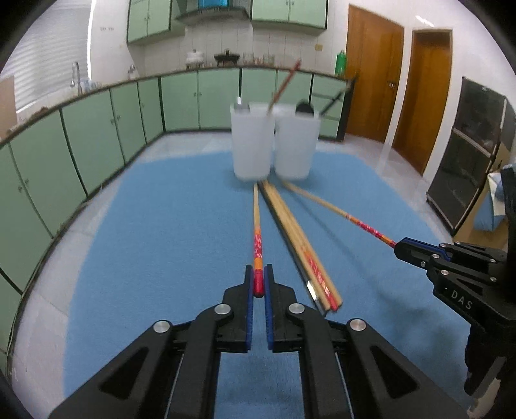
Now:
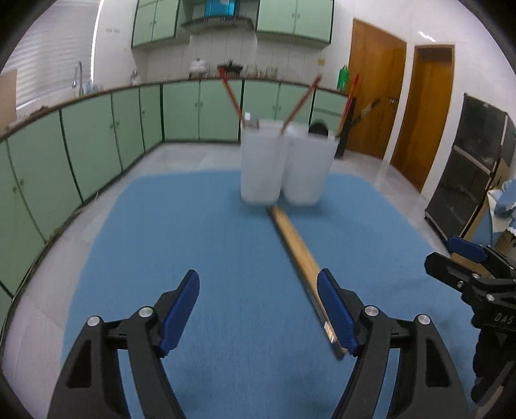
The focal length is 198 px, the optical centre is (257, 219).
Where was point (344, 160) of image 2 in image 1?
[345, 144]
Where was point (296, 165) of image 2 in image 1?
[283, 142]
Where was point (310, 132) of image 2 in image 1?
[297, 111]
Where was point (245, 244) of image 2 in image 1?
[237, 214]
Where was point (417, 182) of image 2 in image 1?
[419, 165]
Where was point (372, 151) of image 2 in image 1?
[373, 135]
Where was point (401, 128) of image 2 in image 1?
[401, 111]
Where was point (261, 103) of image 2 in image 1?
[259, 91]
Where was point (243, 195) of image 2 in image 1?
[236, 173]
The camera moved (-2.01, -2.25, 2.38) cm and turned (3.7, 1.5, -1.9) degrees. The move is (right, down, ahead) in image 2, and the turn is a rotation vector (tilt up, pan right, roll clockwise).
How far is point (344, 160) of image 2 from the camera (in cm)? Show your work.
Same point in image 1: (345, 144)
Lens distortion: too large to triangulate
Depth ≈ 209.1 cm
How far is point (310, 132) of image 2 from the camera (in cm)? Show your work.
Same point in image 1: (297, 111)
Lens distortion: too large to triangulate
Depth ≈ 30.5 cm
